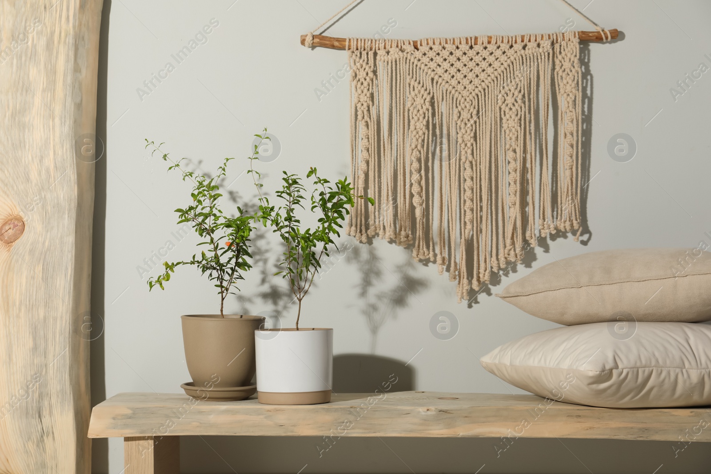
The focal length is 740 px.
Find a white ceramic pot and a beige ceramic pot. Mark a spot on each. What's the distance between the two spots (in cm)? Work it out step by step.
White ceramic pot: pixel (294, 365), depth ~ 125.0 cm
Beige ceramic pot: pixel (220, 349), depth ~ 128.7 cm
Difference in the image plane ~ 13.3 cm
Depth difference = 128.7 - 125.0 = 3.7 cm
Straight-line distance = sqrt(difference in the image plane**2 + depth difference**2) = sqrt(13.3**2 + 3.7**2) = 13.8 cm
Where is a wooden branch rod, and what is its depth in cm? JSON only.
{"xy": [342, 42], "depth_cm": 150.4}
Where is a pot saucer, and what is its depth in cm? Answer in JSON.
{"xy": [219, 392], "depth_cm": 128.0}
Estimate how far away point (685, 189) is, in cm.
150.5
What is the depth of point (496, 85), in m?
1.492
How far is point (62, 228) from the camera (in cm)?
142.8
